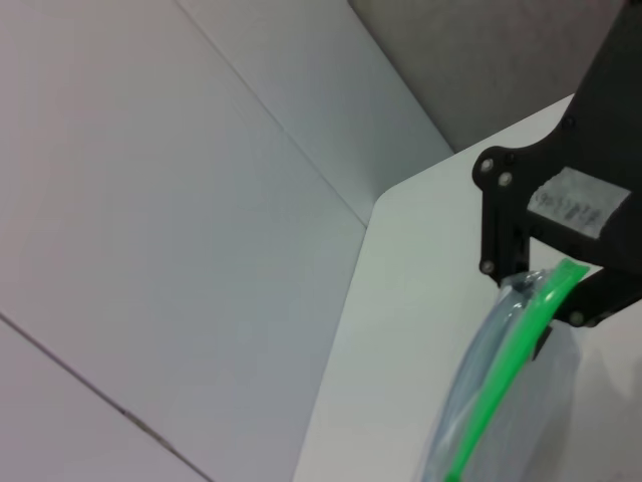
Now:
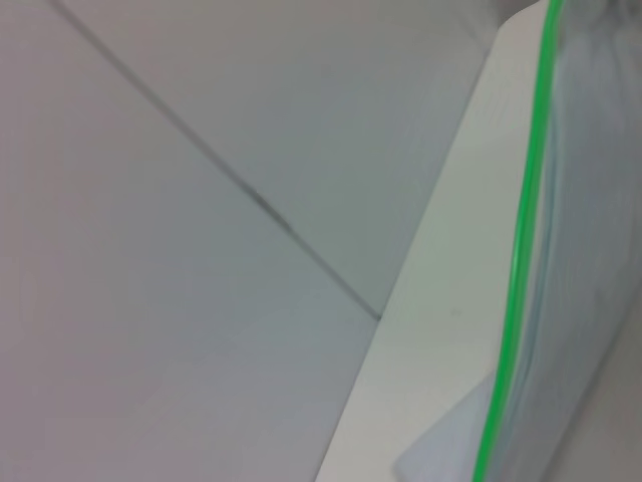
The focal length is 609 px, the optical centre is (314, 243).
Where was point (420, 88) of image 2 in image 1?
[302, 269]
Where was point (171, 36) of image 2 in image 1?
[36, 260]
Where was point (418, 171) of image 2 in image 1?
[305, 352]
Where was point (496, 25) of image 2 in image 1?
[372, 202]
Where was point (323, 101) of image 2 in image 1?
[203, 299]
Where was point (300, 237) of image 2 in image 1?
[182, 450]
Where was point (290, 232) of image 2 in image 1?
[170, 447]
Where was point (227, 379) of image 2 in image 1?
out of view
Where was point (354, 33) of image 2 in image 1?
[233, 227]
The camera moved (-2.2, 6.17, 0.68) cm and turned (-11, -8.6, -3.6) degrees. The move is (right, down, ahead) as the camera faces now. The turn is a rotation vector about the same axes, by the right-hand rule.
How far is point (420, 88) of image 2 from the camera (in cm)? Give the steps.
Match in image 1: (302, 269)
Lens distortion: small
Corrected for the turn = (302, 269) rotated by (11, 8.6, 3.6) degrees = (397, 153)
Disparity in y = 153 − 88 = 65 px
Pixels from centre = 153 − 243 = -90 px
Depth = (focal length × move down − pixels from centre × move ahead) / disparity = (609 × 6.17 − (-90) × 0.68) / 65 = (3757.53 − (-61.2)) / 65 = 3818.73 / 65 = 58.7 cm
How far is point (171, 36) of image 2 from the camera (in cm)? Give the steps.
Match in image 1: (36, 260)
Lens distortion: small
Corrected for the turn = (36, 260) rotated by (11, 8.6, 3.6) degrees = (140, 130)
Disparity in y = 130 − 36 = 94 px
Pixels from centre = 130 − 243 = -113 px
Depth = (focal length × move down − pixels from centre × move ahead) / disparity = (609 × 6.17 − (-113) × 0.68) / 94 = (3757.53 − (-76.84)) / 94 = 3834.37 / 94 = 40.8 cm
